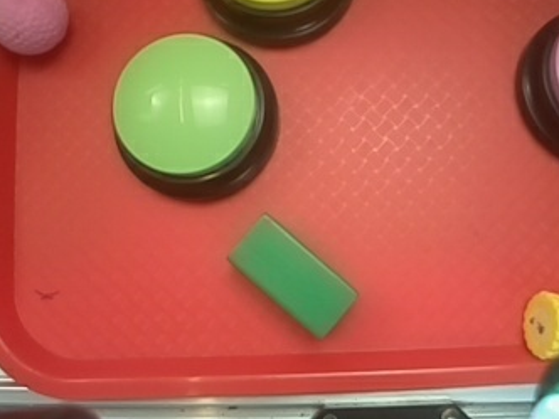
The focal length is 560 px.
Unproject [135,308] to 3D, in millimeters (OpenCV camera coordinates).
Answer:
(-76, 52, 295)

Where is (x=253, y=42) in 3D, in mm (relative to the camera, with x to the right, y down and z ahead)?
(-14, -90, 306)

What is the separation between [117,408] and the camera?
28.7cm

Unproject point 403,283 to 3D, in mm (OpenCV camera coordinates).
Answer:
(64, 38, 285)

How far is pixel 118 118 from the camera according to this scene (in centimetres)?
27.6

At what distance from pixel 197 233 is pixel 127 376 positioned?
81 millimetres

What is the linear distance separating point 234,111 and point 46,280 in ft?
0.45

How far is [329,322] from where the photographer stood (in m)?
0.26

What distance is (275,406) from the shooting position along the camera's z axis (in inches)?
11.03

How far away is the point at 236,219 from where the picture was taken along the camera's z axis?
296 mm

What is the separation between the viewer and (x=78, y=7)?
318 millimetres

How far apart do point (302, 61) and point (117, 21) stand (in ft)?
0.34

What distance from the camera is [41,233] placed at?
304mm

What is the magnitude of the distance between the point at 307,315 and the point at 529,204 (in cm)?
13.3

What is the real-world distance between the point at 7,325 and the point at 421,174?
0.23 metres

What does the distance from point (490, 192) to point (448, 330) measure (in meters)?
0.08

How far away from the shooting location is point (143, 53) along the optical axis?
0.28 meters

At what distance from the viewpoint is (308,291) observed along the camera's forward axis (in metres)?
0.26
